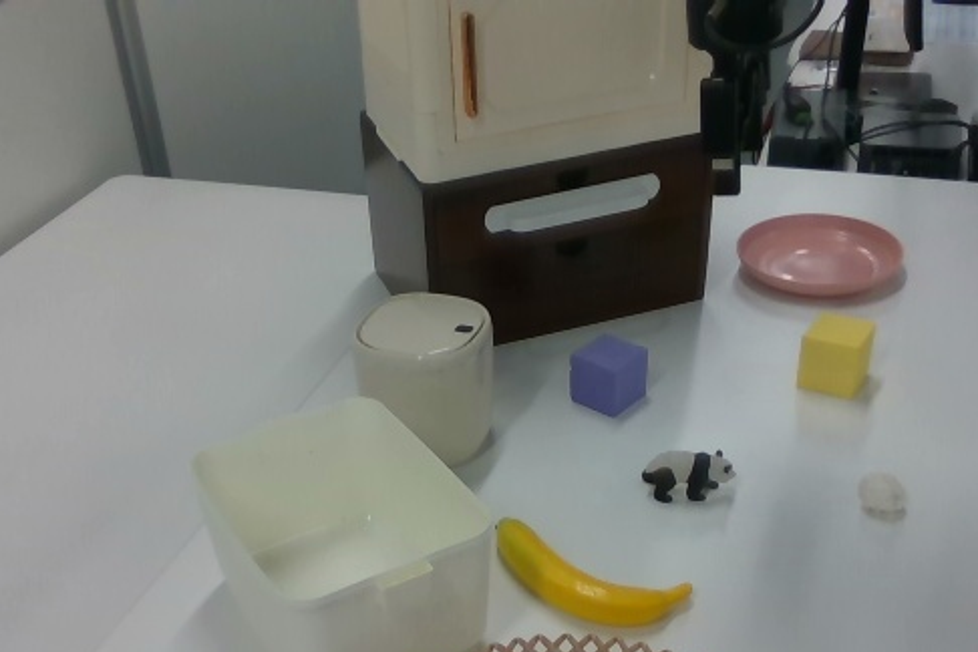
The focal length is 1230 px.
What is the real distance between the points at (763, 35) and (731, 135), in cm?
8.0
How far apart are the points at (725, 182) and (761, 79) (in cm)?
9.4
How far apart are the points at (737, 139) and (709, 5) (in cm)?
10.6
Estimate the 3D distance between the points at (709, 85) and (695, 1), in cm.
6.7
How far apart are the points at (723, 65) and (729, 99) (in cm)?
3.7
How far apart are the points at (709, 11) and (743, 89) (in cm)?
7.1
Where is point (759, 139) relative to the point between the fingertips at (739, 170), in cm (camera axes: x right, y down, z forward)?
2.3, -3.2, 2.2
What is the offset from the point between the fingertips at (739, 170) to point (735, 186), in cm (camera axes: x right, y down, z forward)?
-1.4, 2.4, -4.2
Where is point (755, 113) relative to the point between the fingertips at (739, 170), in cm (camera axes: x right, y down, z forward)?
1.6, -5.1, 0.9
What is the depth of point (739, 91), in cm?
98.2
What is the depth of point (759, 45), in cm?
96.1
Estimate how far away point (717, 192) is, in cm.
101.9
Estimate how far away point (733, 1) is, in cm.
94.0
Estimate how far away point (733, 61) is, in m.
0.967
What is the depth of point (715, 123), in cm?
96.7
